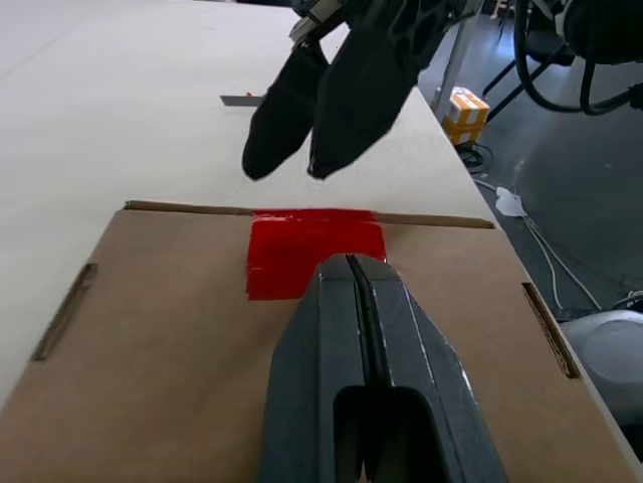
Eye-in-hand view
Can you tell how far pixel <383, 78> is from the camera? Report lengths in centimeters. Around 12.0 centimeters
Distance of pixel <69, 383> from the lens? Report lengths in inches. Around 4.2 inches
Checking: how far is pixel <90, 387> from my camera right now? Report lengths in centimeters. Around 10.7 centimeters
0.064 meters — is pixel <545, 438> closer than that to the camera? No
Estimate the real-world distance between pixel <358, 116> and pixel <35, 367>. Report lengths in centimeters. Around 12.0 centimeters
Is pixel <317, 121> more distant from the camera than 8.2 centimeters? Yes
